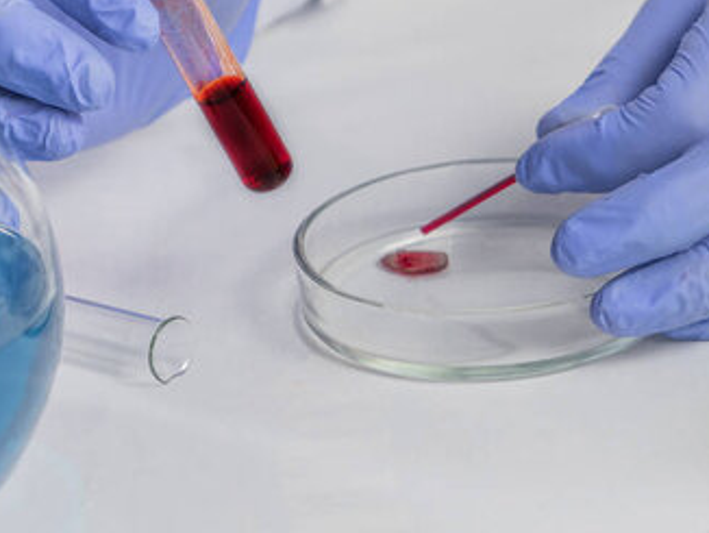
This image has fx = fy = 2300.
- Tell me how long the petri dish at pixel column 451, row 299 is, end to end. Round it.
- 4 inches
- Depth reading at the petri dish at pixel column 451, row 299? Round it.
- 26 inches
